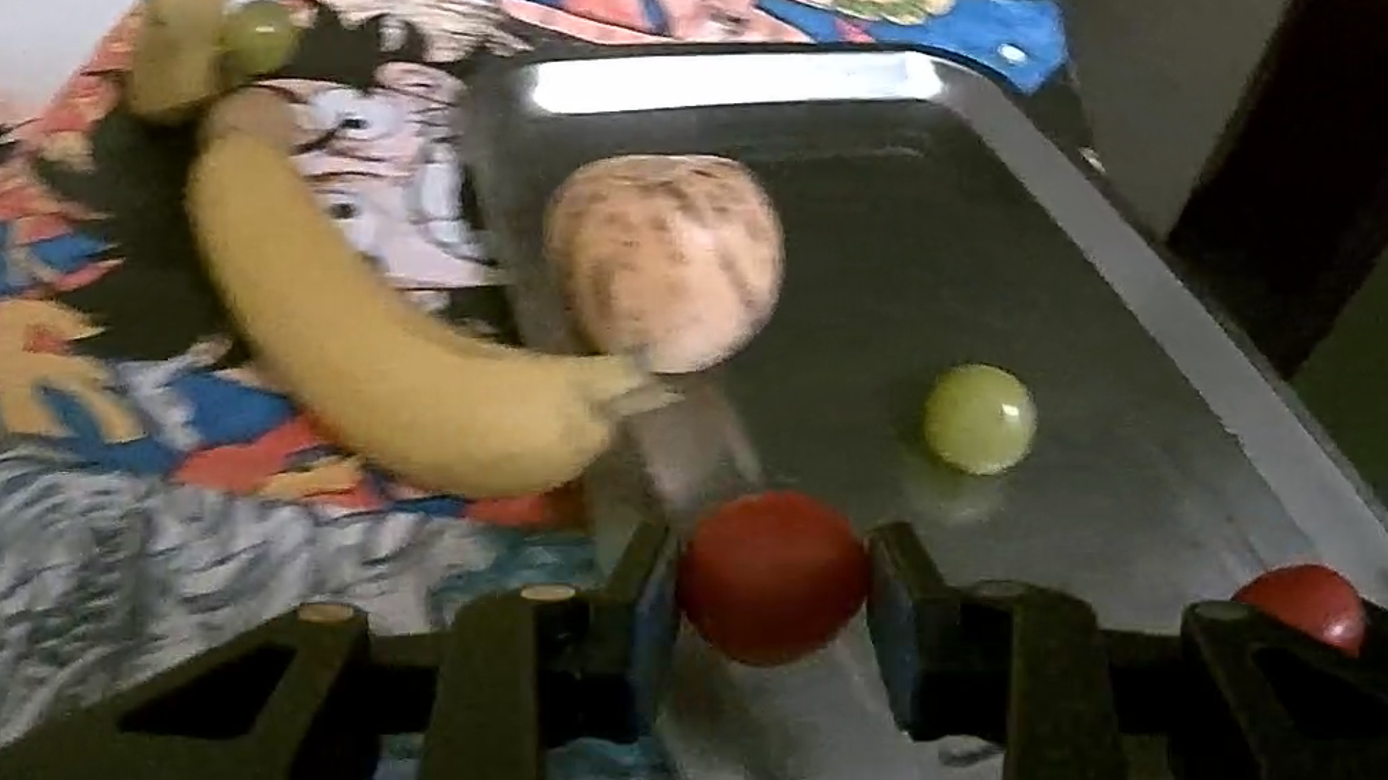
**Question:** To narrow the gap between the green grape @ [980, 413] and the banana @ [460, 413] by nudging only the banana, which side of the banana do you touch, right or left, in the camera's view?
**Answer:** left

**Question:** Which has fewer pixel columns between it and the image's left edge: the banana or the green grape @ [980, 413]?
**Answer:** the banana

